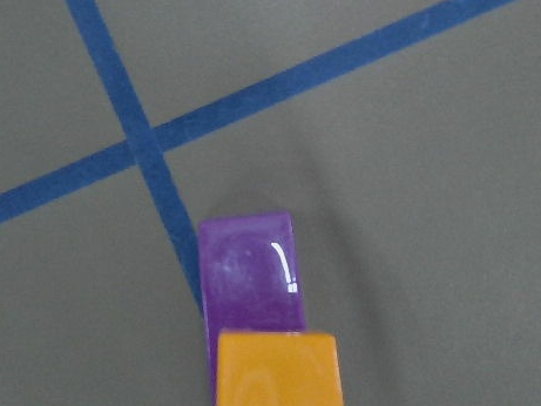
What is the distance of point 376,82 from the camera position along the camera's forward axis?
0.196m

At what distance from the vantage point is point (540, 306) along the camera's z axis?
0.659ft

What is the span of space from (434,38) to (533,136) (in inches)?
1.93

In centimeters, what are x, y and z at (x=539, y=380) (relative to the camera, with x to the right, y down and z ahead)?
(9.5, 6.3, 20.2)

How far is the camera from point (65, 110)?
0.641 feet

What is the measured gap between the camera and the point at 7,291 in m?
0.199

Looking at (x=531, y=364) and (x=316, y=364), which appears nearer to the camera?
(x=316, y=364)

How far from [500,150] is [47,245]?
0.551ft

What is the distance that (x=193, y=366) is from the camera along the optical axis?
201mm

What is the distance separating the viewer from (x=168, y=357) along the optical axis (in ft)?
0.657

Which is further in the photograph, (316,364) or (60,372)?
(60,372)

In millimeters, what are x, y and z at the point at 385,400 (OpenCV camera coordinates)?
(41, 71, 202)

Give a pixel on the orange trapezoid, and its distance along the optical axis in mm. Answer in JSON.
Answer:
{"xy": [276, 399], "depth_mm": 134}

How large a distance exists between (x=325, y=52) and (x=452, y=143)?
5.6 centimetres

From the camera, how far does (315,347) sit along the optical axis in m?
0.138

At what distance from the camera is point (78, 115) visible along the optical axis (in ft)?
0.642

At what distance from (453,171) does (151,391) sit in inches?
5.35
